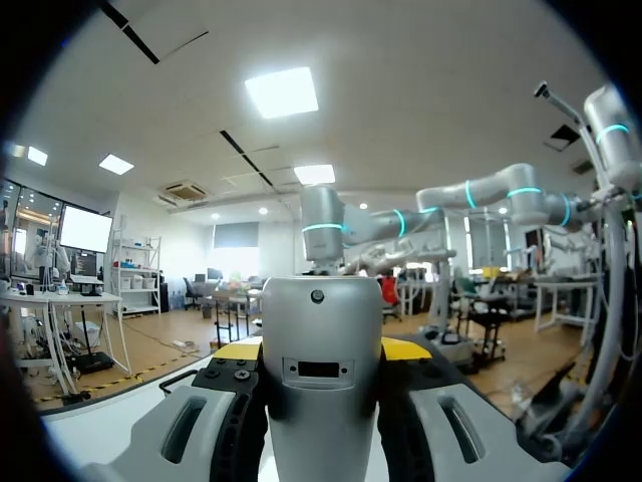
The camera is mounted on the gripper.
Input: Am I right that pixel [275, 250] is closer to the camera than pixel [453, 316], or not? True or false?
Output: False
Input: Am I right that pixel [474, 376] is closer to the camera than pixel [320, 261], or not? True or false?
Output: False
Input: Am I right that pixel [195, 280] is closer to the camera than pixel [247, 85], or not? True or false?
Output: False
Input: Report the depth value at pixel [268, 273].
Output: Its depth is about 16.4 feet.
